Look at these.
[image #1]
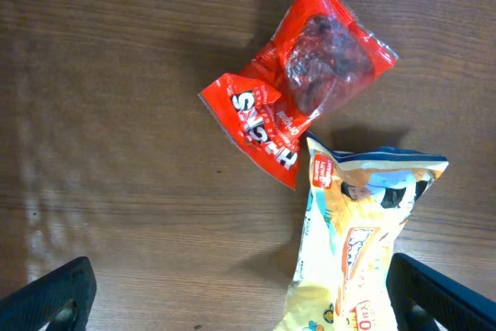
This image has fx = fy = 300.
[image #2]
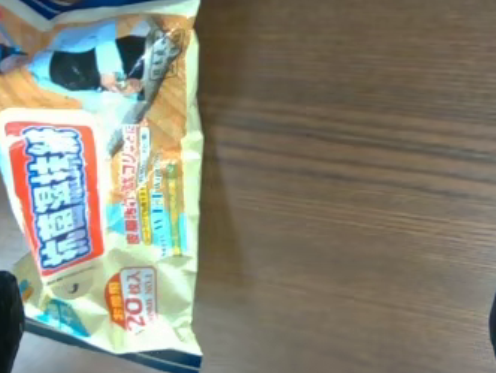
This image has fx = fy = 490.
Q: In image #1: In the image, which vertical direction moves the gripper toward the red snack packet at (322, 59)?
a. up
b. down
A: a.
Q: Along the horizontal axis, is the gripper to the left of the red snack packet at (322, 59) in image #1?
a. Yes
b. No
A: a.
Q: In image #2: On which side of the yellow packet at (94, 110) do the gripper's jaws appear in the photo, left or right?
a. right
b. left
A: a.
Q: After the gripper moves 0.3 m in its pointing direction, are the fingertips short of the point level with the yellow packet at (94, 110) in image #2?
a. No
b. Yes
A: a.
